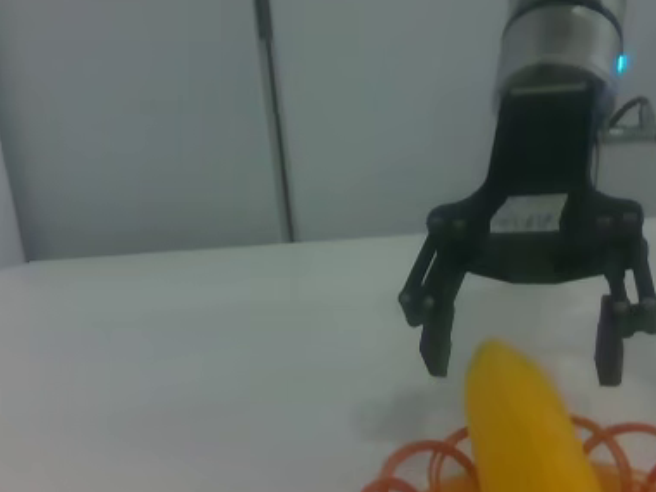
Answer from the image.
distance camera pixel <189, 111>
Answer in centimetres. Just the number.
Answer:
86.6
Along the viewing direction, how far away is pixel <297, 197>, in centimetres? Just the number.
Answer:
88.0
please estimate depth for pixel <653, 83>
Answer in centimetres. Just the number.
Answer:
89.6
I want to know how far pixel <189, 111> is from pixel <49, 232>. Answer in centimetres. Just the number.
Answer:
17.3
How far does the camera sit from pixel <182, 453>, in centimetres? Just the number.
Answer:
52.4
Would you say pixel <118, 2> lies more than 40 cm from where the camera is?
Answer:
yes
